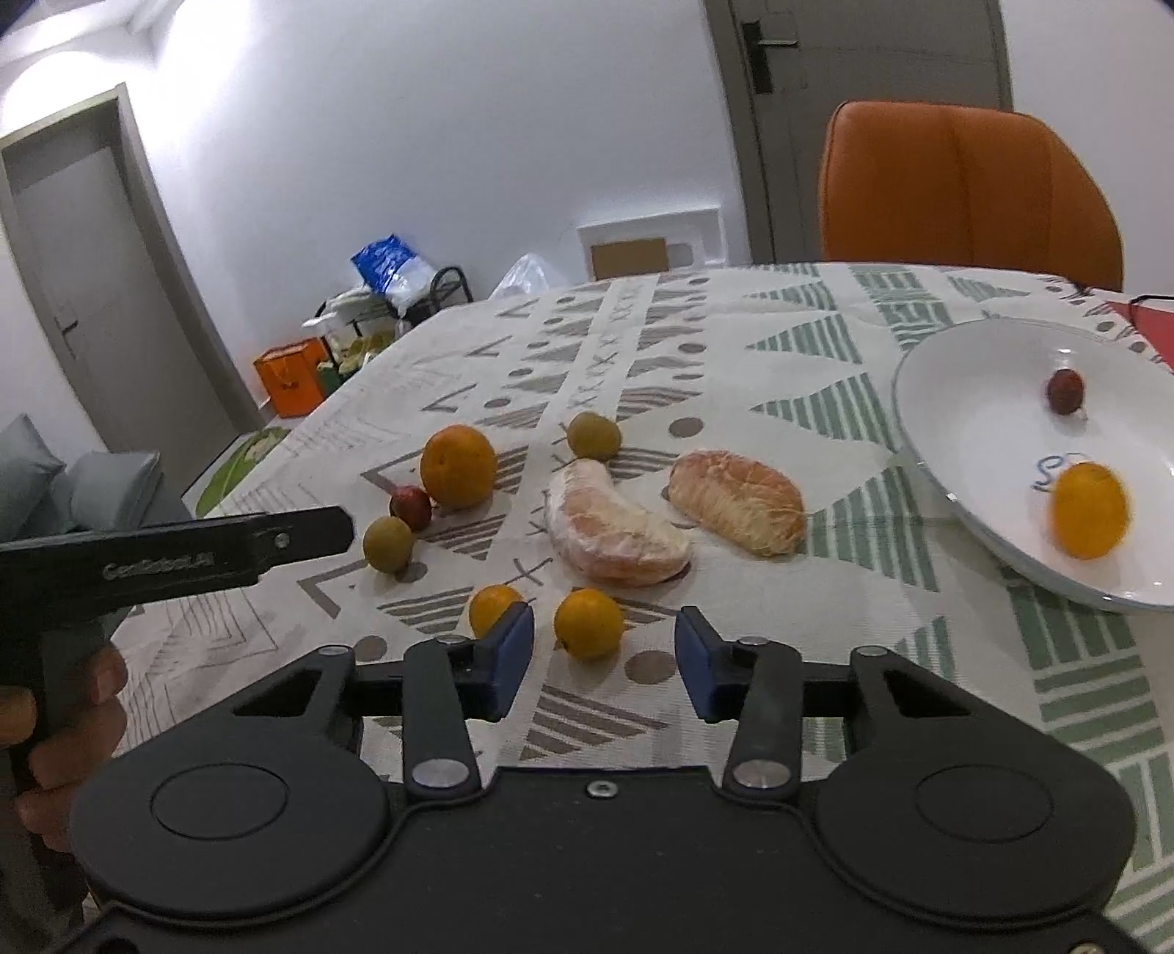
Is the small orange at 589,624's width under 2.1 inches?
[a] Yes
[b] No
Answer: [a] Yes
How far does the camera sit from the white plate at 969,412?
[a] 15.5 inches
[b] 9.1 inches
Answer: [b] 9.1 inches
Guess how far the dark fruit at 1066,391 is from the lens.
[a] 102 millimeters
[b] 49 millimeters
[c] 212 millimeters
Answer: [c] 212 millimeters
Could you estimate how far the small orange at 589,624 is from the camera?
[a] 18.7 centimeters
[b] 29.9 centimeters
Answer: [a] 18.7 centimeters
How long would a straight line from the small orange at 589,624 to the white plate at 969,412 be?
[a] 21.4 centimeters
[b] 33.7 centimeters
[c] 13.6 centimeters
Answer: [a] 21.4 centimeters
